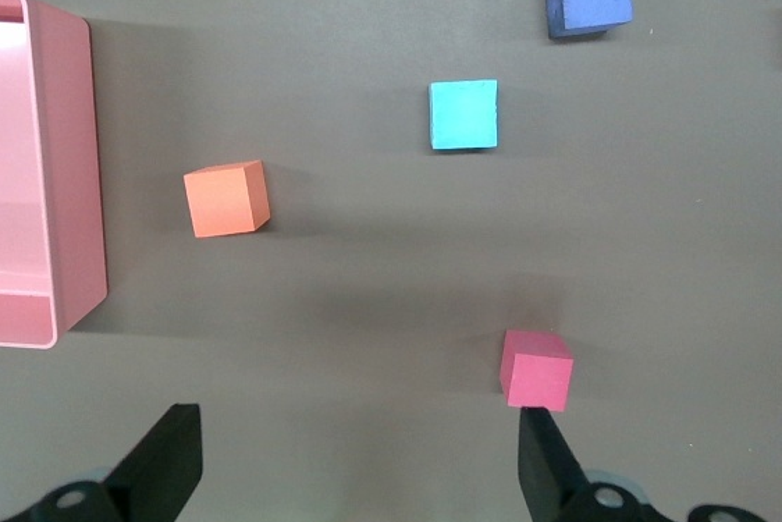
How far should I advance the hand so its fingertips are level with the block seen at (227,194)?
0.352m.
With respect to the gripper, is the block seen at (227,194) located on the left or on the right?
Left.
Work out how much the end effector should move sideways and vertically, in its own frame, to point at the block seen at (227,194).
Left 0.151m; up 0.051m.
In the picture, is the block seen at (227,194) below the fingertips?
No.
